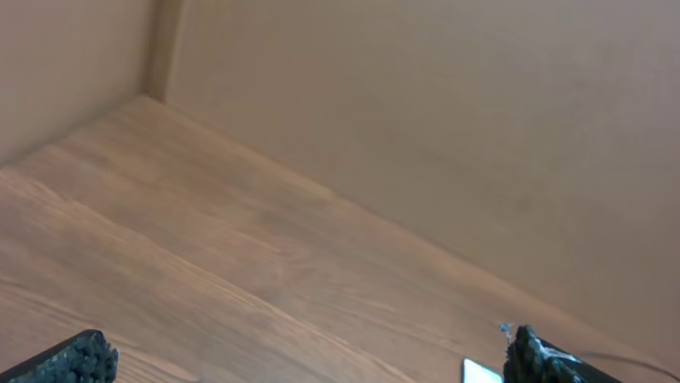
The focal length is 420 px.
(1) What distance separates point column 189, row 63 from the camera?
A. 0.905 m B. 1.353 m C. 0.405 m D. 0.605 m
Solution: A
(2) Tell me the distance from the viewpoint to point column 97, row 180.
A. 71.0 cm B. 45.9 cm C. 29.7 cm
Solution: A
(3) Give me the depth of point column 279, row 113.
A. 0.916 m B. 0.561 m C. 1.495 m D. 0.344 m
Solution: A
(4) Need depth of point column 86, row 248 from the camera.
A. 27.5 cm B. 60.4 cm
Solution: B
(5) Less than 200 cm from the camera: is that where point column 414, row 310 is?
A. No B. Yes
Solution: B
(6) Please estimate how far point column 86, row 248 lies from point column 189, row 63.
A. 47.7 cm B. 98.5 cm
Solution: A
